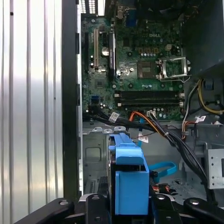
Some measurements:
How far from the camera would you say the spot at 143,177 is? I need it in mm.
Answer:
110mm
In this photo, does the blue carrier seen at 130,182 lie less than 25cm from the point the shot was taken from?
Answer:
yes
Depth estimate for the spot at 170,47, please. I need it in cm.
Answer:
43.0cm
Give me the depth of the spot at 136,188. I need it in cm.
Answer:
10.9cm
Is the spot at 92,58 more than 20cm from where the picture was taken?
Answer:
yes
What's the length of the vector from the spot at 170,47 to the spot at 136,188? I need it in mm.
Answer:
395mm
